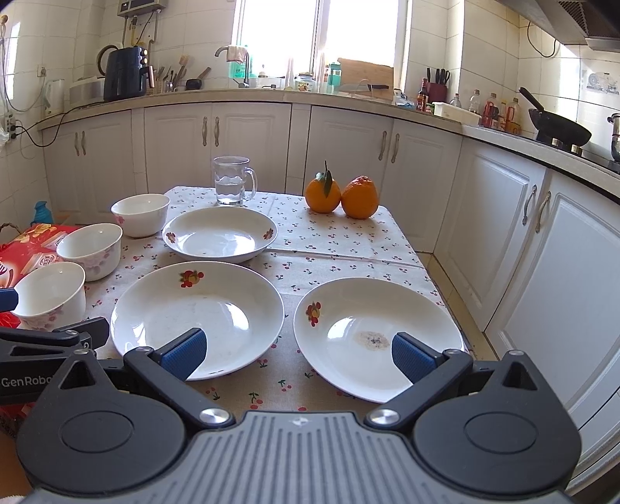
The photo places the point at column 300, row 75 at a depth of 55.5 inches.
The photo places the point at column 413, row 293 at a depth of 13.2 inches.
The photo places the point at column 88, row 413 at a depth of 1.8 inches.
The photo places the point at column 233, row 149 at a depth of 49.5 inches.
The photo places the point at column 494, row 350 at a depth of 34.6 inches.
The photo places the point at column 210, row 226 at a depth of 19.3 inches.
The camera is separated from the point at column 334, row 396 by 9.4 inches.
